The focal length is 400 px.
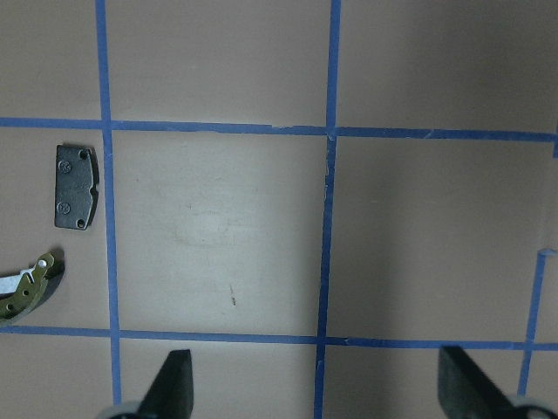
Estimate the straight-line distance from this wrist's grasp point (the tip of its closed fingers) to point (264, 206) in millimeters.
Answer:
291

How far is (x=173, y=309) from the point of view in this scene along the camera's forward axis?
0.464m

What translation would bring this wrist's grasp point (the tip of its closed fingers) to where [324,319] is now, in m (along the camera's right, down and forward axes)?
(0.037, 0.067, 0.304)

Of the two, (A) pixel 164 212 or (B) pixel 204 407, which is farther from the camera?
(B) pixel 204 407

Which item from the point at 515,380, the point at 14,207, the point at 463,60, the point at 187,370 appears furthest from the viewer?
the point at 515,380

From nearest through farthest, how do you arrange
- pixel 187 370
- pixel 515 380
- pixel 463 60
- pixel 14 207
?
pixel 187 370 < pixel 463 60 < pixel 14 207 < pixel 515 380

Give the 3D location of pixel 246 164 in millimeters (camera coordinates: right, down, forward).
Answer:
(-38, -50, 435)

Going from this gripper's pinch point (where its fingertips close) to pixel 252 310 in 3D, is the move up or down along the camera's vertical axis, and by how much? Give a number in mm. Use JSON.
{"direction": "down", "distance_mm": 56}

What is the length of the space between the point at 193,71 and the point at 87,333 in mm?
321

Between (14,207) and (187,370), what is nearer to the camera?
(187,370)

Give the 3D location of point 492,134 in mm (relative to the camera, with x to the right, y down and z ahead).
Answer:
(223, -80, 426)

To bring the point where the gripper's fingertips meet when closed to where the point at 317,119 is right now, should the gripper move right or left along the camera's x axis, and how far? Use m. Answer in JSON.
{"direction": "right", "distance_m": 0.026}

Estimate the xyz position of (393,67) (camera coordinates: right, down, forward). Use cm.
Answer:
(11.5, -14.7, 41.6)

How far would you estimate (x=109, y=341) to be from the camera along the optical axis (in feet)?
1.548

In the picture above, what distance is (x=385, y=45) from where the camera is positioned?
1.352ft

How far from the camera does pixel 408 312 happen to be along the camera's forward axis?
18.19 inches

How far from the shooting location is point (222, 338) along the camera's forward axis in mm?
470

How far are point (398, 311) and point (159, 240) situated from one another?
28.2cm

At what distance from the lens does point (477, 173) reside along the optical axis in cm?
43.4

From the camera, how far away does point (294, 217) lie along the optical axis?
1.457 ft

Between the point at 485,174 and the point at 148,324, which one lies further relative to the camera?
the point at 148,324

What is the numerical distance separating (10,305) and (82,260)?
0.092 m

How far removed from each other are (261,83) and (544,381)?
1.553ft

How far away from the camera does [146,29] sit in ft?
1.352

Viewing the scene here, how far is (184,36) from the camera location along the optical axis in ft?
1.355

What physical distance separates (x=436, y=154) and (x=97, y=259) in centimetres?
39.0

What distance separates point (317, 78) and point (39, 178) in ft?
1.044
